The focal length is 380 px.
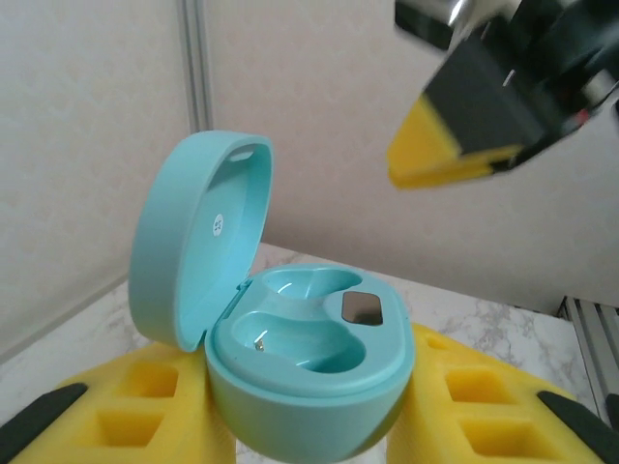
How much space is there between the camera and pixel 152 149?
0.69 metres

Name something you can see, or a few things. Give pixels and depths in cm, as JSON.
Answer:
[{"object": "open teal charging case", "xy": [309, 387], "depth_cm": 5.7}]

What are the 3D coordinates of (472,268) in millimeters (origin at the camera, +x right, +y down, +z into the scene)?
(303, 68, 691)

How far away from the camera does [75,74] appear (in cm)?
52.3

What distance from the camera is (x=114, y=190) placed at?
2.065 feet

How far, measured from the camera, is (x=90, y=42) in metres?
0.53

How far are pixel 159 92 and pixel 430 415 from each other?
2.400ft

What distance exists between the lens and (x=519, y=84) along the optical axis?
0.552 feet

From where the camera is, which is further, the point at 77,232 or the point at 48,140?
the point at 77,232

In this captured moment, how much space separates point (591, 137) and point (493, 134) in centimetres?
50.0

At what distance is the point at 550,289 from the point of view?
65.2 cm

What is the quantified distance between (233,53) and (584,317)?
756 millimetres

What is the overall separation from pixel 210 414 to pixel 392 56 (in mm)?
633

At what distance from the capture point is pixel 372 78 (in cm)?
62.2

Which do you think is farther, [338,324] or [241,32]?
[241,32]

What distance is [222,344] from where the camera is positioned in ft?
0.22

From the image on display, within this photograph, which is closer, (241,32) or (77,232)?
(77,232)

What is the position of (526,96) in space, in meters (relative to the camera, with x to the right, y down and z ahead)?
(0.098, -0.061, 0.168)
